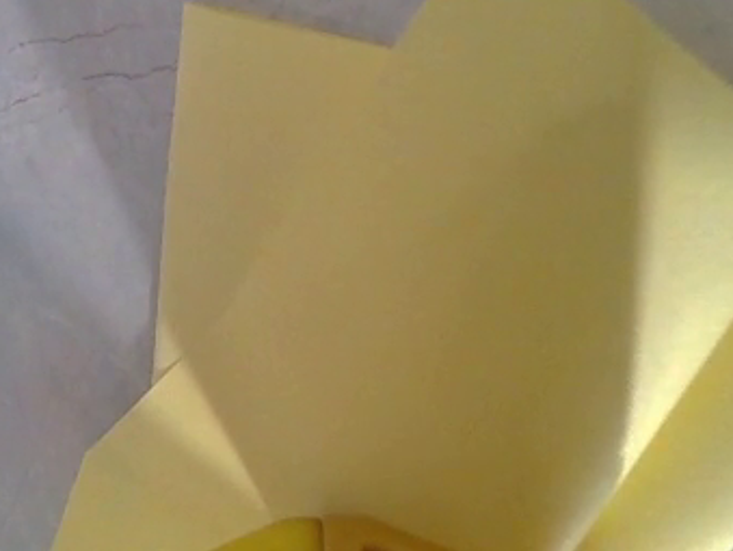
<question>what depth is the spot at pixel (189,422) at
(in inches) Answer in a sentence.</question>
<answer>The range from the camera to the spot at pixel (189,422) is 4.0 inches.</answer>
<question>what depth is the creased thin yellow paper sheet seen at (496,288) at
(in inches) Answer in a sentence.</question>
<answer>The range from the camera to the creased thin yellow paper sheet seen at (496,288) is 3.0 inches.</answer>
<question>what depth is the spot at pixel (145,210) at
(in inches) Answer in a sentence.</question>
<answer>The range from the camera to the spot at pixel (145,210) is 3.9 inches.</answer>
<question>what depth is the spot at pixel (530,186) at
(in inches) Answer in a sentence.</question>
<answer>The range from the camera to the spot at pixel (530,186) is 2.8 inches.</answer>
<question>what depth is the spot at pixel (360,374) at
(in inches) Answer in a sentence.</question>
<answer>The range from the camera to the spot at pixel (360,374) is 3.3 inches.</answer>
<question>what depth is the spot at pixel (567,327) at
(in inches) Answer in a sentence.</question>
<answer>The range from the camera to the spot at pixel (567,327) is 2.9 inches.</answer>
